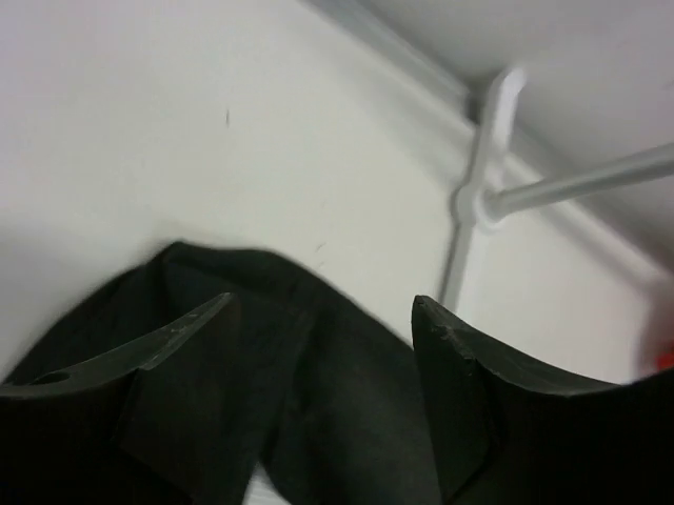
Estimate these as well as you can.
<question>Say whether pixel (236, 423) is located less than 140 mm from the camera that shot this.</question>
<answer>Nope.</answer>
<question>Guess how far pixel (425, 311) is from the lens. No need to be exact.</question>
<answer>It's about 124 mm away.</answer>
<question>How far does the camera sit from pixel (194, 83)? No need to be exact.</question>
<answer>The camera is 336 mm from pixel (194, 83).</answer>
